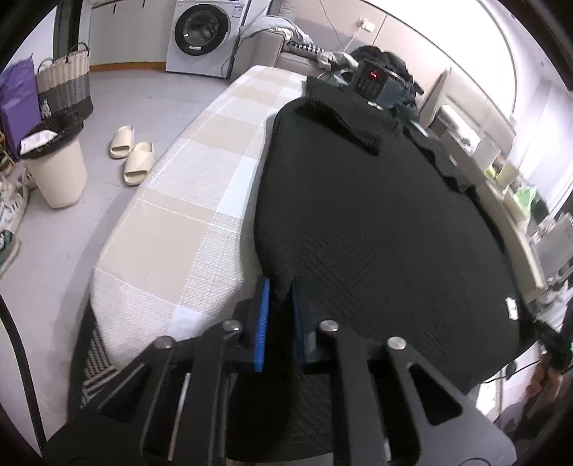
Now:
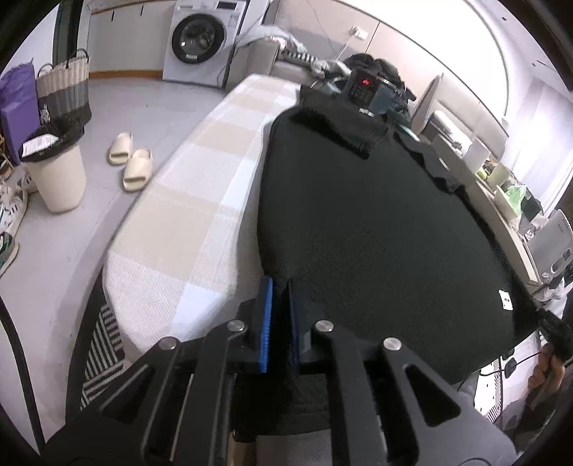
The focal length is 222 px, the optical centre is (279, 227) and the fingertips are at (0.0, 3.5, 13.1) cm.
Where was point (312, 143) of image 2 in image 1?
[319, 139]
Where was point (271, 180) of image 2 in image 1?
[273, 179]
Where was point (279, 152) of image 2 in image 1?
[282, 149]
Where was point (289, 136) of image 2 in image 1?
[293, 130]
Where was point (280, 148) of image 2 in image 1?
[283, 145]
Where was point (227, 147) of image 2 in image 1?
[226, 144]
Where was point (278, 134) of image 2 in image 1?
[282, 129]
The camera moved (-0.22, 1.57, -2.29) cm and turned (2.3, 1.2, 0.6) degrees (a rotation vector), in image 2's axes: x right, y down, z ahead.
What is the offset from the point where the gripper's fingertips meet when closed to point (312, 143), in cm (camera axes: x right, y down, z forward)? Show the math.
Same point in image 1: (319, 139)
Lens distortion: small
Corrected for the turn = (319, 139) rotated by (-2.3, -1.2, -0.6) degrees = (313, 149)
Parallax in y = 149 − 143 = 6 px, too small to triangulate
Depth by eye ≈ 33.1 cm
Right of the camera ≈ 5.1 cm
Down from the camera ≈ -13.2 cm
Offset = (right, down, depth) − fingertips = (5.1, -13.2, 33.1) − (0.0, 3.5, 13.1) = (5.1, -16.7, 20.0) cm
Between the fingers? no
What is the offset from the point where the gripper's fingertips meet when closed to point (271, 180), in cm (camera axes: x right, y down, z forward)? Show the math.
Same point in image 1: (273, 179)
Lens distortion: small
Corrected for the turn = (273, 179) rotated by (-2.3, -1.2, -0.6) degrees = (268, 188)
Parallax in y = 188 − 180 = 8 px, too small to triangulate
Depth by eye ≈ 23.4 cm
Right of the camera = (x − centre x) × depth ÷ focal length = (271 − 279) × 23.4 ÷ 222 = -0.8 cm
Down from the camera = (y − centre y) × depth ÷ focal length = (180 − 227) × 23.4 ÷ 222 = -5.0 cm
Offset = (right, down, depth) − fingertips = (-0.8, -5.0, 23.4) − (0.0, 3.5, 13.1) = (-0.8, -8.5, 10.3) cm
Between the fingers? no
